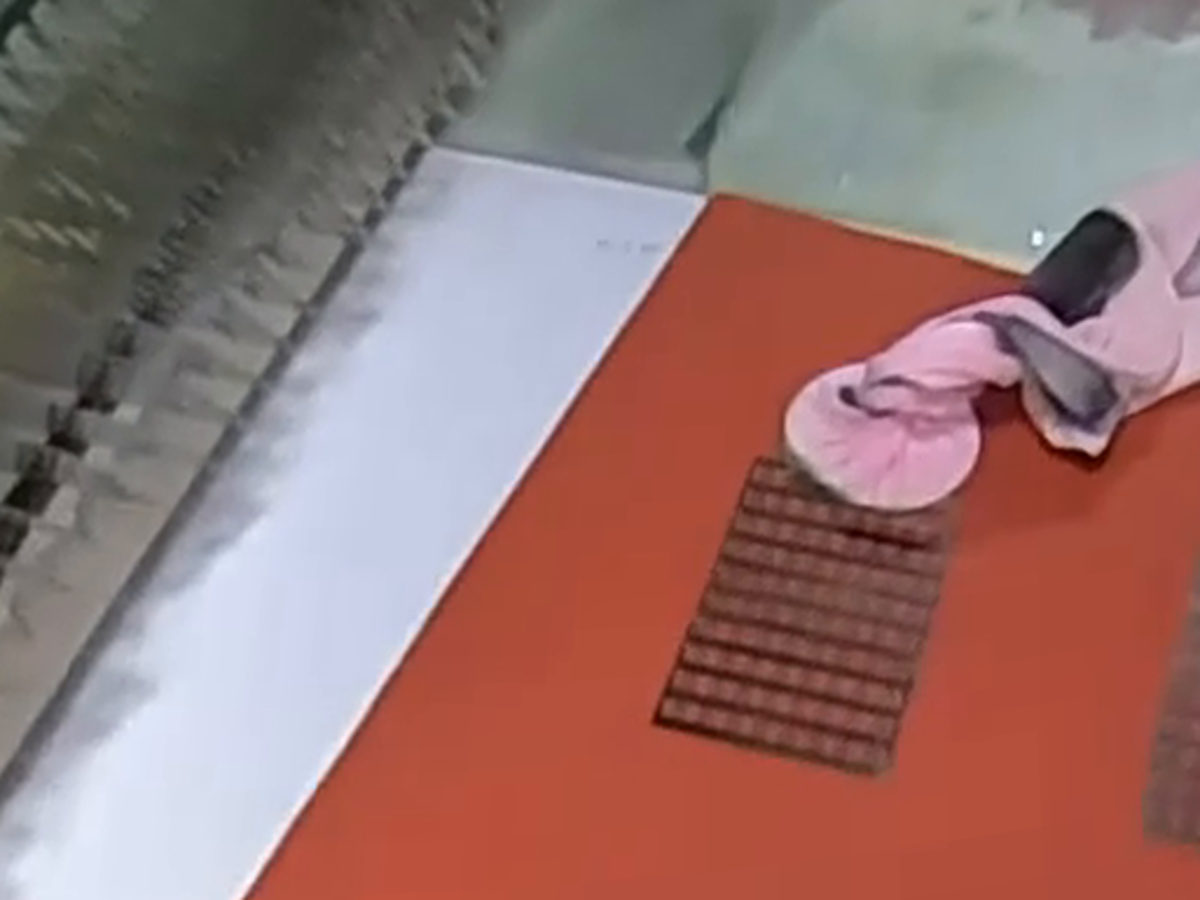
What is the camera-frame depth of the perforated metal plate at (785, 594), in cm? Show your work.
Opposite edges: (785, 458), (701, 736)
True span across the view ≈ 7.1 cm
Span in pixels = √((785 − 701)² + (736 − 458)²) = 290 px
Focal length ≈ 1870 px
Distance from the camera = focal length × true span ÷ span in pixels = 1870 × 7.1 ÷ 290 = 45.8 cm
